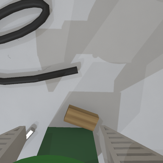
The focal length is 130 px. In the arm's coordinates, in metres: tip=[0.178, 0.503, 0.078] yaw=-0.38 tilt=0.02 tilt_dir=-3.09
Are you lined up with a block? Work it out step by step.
Block: pixel (81, 118)
Where the gripper would land: (65, 116)
Error right in the picture ≈ 0.016 m
Error up in the picture ≈ -0.001 m
Picture right, in the arm's axes = (cos(yaw), sin(yaw)) = (cos(-0.38), sin(-0.38)) = (0.929, -0.371)
Picture up, in the arm's axes = (-sin(yaw), cos(yaw)) = (0.371, 0.929)
Move = error right × picture right + error up × picture up = 0.016 × (0.929, -0.371) + (-0.001) × (0.371, 0.929) = (0.014, -0.007) m
Goal = tip + move = (0.178, 0.503) + (0.014, -0.007) = (0.192, 0.496) m
Distance to move = √(0.014² + (-0.007)²) = 0.016 m
Lined up (within 0.02 m)? 0.016 < 0.02, so yes
